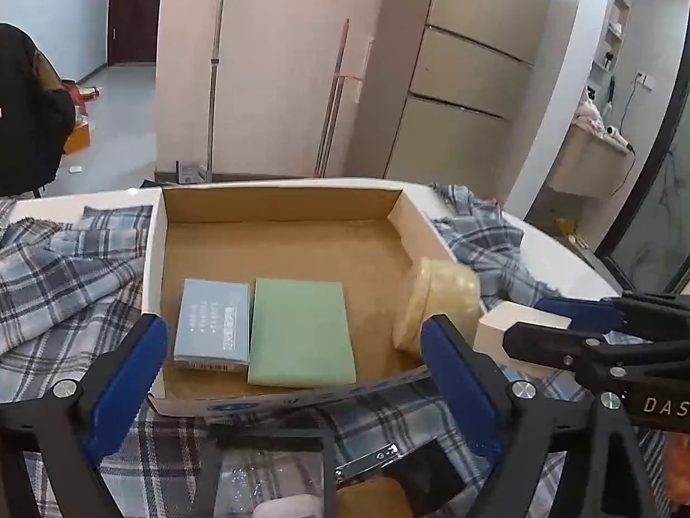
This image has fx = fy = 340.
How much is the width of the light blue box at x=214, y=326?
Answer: roughly 5 centimeters
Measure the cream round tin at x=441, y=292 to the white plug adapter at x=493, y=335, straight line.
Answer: Close to 6 centimeters.
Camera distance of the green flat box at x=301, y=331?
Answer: It's 23 centimeters away.
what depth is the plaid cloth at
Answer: Approximately 19 centimeters.
